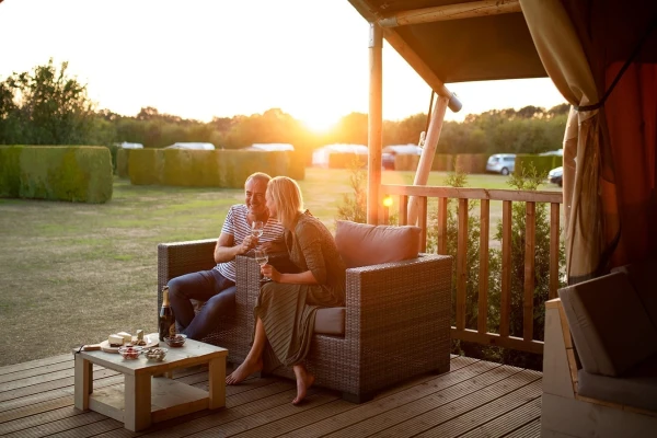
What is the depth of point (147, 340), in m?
3.598
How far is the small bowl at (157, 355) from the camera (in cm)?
338.1
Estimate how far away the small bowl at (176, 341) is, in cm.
364.7
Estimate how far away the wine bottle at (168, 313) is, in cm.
375.4
